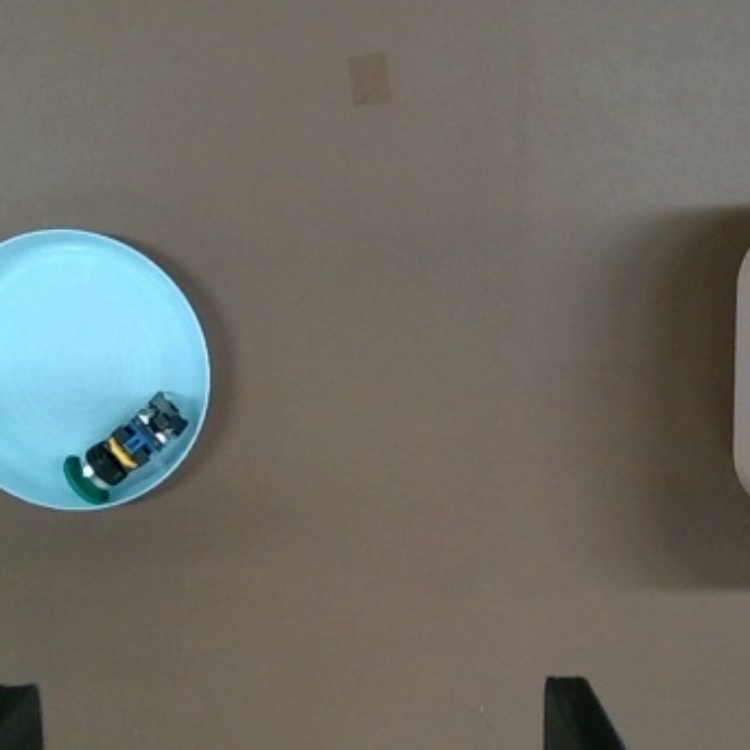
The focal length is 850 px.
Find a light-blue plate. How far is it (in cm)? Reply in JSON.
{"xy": [62, 331], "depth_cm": 55.8}
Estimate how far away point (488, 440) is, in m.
0.56
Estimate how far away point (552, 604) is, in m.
0.58
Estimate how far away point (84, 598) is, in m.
0.59
